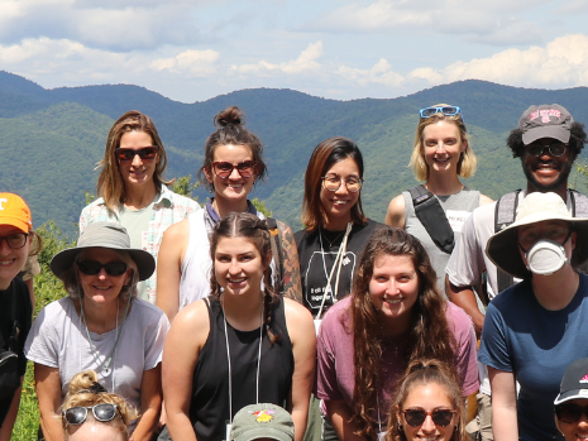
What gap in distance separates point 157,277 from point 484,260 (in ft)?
4.61

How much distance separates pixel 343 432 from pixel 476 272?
92 centimetres

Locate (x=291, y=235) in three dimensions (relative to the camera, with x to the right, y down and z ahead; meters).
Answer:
(0.00, 0.06, 5.04)

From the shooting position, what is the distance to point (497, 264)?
14.3 ft

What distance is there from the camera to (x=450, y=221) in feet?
17.2

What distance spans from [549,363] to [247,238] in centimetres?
119

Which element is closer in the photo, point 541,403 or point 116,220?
point 541,403

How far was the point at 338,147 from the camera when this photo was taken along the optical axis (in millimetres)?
4986

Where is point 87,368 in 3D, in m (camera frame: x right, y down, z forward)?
(-0.76, 0.55, 4.59)

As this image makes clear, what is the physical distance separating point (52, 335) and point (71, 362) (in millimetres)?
123

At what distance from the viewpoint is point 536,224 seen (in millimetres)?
4187

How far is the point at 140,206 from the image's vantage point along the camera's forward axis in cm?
550

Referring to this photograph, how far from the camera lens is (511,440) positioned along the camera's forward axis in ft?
14.0

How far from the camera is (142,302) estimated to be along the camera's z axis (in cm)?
476

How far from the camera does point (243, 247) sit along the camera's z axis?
4356 millimetres

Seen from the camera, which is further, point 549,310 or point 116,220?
point 116,220

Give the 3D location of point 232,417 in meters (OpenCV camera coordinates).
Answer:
(-0.22, 0.73, 4.43)

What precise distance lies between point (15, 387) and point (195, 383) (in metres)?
0.78

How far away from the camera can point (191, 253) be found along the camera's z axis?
5.09 metres

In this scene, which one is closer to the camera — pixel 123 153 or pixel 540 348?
pixel 540 348

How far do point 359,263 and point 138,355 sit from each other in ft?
3.03
